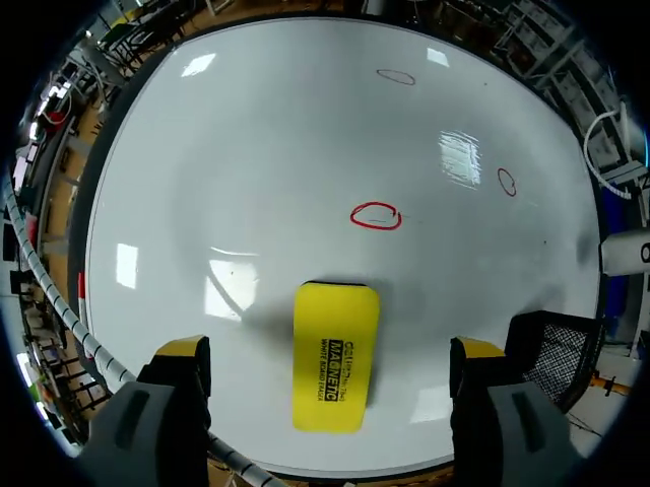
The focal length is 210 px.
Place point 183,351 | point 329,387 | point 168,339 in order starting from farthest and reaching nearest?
point 168,339 → point 329,387 → point 183,351

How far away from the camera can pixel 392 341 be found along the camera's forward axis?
14.2 centimetres

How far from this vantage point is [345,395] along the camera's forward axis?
0.113 meters

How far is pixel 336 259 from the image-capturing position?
14.7 centimetres

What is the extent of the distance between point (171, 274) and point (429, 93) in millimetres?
300

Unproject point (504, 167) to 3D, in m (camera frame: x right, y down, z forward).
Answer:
(0.183, -0.085, 0.157)

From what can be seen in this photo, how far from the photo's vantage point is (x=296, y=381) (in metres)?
0.114

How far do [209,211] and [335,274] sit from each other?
0.109m

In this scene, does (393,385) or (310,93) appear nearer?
(393,385)

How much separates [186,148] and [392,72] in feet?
0.734

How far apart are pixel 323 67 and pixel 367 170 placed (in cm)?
13.4

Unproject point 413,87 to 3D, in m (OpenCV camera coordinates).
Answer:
(0.086, -0.166, 0.162)

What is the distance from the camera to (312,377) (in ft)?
0.373

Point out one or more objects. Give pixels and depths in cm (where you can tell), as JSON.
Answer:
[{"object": "eraser", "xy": [337, 358], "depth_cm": 11.5}, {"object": "cup", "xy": [560, 349]}]

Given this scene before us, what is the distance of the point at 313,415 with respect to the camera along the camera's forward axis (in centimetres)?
11.1

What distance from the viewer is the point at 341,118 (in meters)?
0.157

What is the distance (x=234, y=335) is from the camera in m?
0.140

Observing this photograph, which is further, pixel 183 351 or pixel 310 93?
pixel 310 93
